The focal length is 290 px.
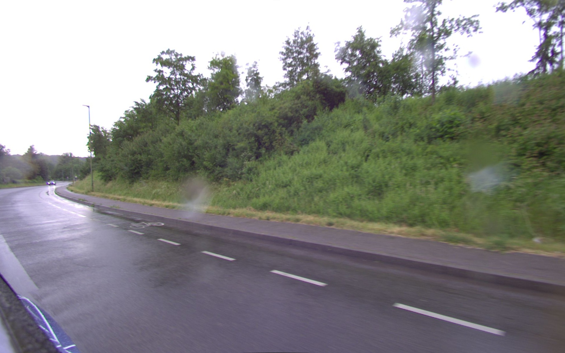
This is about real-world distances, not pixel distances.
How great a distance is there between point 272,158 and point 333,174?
15.8ft

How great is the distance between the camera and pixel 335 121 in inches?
620

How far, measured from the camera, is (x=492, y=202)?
7.07 m

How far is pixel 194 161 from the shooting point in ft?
58.9

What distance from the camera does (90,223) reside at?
410 inches

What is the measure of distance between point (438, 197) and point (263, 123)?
392 inches

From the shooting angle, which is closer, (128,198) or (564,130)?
(564,130)

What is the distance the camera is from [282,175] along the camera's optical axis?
12.2 m

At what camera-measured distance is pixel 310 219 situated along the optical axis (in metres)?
8.53

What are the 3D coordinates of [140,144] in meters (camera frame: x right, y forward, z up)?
(-11.31, 24.05, 2.47)

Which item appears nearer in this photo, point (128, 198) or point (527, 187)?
point (527, 187)

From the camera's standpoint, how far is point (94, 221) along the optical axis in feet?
36.1

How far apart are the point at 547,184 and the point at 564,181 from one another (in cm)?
31

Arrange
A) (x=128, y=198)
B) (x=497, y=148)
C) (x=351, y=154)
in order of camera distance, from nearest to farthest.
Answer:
(x=497, y=148) → (x=351, y=154) → (x=128, y=198)

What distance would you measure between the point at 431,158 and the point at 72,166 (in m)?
65.2

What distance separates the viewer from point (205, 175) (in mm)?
15434

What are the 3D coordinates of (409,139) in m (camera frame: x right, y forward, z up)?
(5.00, 11.16, 1.33)

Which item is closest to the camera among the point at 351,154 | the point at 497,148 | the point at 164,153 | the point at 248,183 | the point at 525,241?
the point at 525,241

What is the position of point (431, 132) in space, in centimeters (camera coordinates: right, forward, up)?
(565, 1080, 153)

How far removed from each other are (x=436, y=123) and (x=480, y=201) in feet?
14.8

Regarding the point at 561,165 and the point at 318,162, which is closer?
the point at 561,165

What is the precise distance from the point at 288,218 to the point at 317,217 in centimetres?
99

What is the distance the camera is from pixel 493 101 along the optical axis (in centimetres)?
1117
